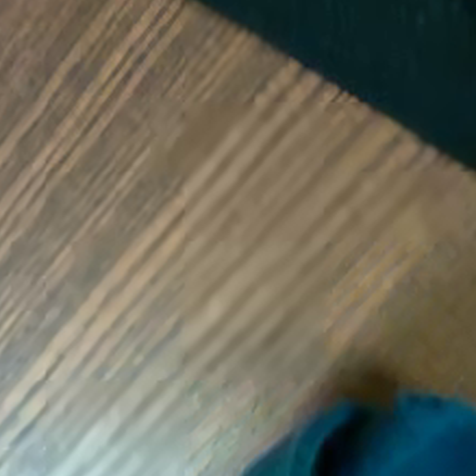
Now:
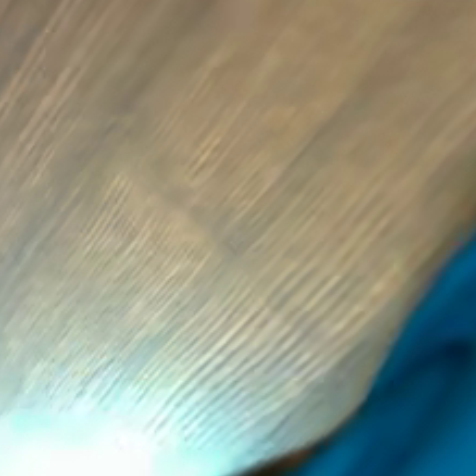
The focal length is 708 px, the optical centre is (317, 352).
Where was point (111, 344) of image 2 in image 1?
out of view
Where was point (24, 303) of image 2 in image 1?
out of view
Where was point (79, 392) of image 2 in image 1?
out of view
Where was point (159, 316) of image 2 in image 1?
out of view
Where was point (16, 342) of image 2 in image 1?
out of view
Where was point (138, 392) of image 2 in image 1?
out of view
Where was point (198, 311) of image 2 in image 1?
out of view
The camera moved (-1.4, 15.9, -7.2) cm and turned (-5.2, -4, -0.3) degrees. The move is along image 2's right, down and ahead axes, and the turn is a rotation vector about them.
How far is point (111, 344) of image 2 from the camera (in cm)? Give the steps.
Same point in image 1: out of view, so can't triangulate
Estimated depth ≈ 25.4 cm
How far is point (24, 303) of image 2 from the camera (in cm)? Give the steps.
Same point in image 1: out of view, so can't triangulate
Estimated depth ≈ 25.9 cm
